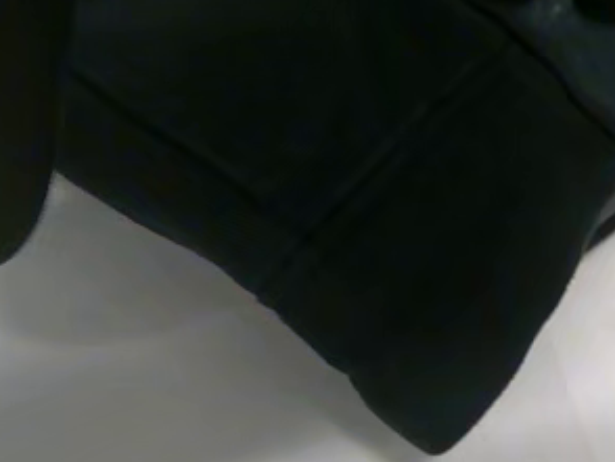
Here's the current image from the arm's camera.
Depth comparison between the spot at pixel (203, 446) and the spot at pixel (609, 362): which is farther? -> Farther: the spot at pixel (609, 362)
Where along the depth axis is the spot at pixel (314, 212), counting from the camera? -> Close to 15.0 centimeters.
What is the distance between the camera and the spot at pixel (544, 329)? -> That's 17.2 centimeters.
How far away from the viewer does the spot at pixel (157, 437) sit? -> Roughly 13.0 centimeters.
The spot at pixel (609, 362) and the spot at pixel (203, 446): distance? -> I get 9.3 centimeters.
Camera-to-spot at pixel (390, 318) range? -> About 14.8 centimeters from the camera.
What's the spatial distance between the spot at pixel (157, 437) and the spot at pixel (544, 329)? -> My estimate is 8.5 centimeters.
